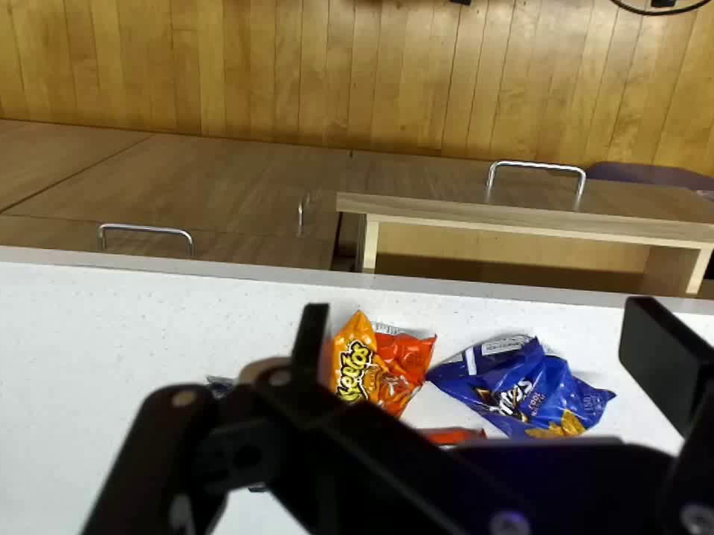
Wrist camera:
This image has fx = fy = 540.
**what depth is the surface at (682, 37) at
I need it in metres. No need to be exact. Format: JSON**
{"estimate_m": 1.2}

**Quick one: depth of the surface at (659, 64) (metres)? No need to be exact. Format: JSON**
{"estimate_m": 1.2}

**depth check: the surface at (513, 92) vs the surface at (178, 420), which is farther
Format: JSON**
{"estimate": "surface at (513, 92)"}

**Between the surface at (104, 470) and the surface at (562, 143), what's closest to the camera? Format: JSON**
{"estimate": "surface at (104, 470)"}

